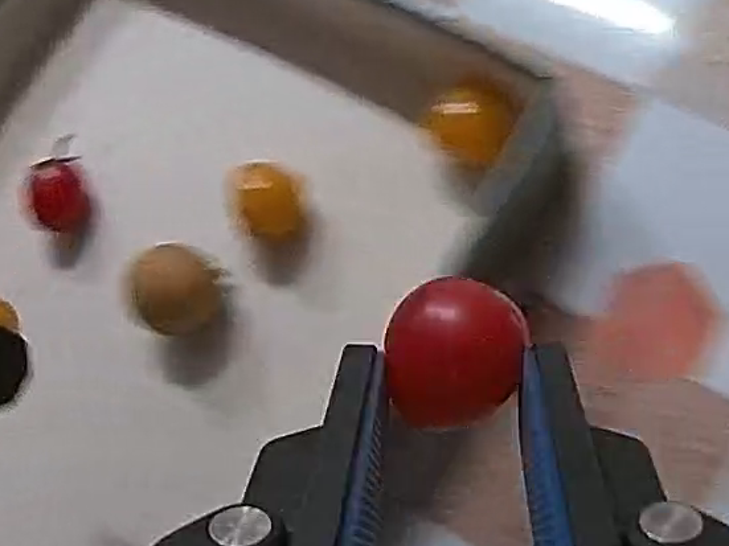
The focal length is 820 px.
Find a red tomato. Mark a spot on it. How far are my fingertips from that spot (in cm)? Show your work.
Where the fingertips would meet: pixel (456, 393), depth ≈ 12.9 cm
Red tomato: pixel (455, 349), depth ≈ 11.5 cm
Forward = object depth - fingertip depth = 11.5 - 12.9 = -1.4 cm
Right of the fingertips ≈ 0.0 cm
Down from the fingertips ≈ -1.0 cm
Total distance = sqrt(forward^2 + right^2 + down^2) = sqrt((-1.4)^2 + 0.0^2 + (-1.0)^2) = 1.7 cm
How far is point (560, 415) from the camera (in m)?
0.101
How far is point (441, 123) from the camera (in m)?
0.214
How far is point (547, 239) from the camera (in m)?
0.214
